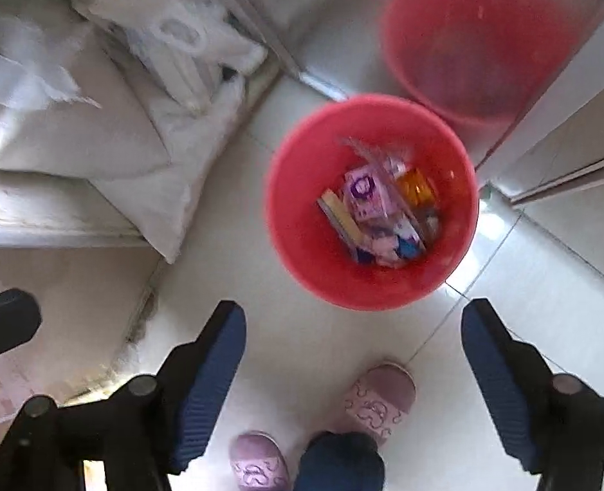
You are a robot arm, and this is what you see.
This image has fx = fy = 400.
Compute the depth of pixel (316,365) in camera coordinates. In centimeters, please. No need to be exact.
Around 63 cm.
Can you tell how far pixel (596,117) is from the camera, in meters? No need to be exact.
The depth is 0.17 m.
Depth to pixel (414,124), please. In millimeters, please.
It's roughly 370 mm from the lens.
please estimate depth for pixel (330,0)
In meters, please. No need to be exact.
It's roughly 0.25 m from the lens.
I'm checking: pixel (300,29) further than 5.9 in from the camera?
Yes.
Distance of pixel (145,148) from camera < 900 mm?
Yes.
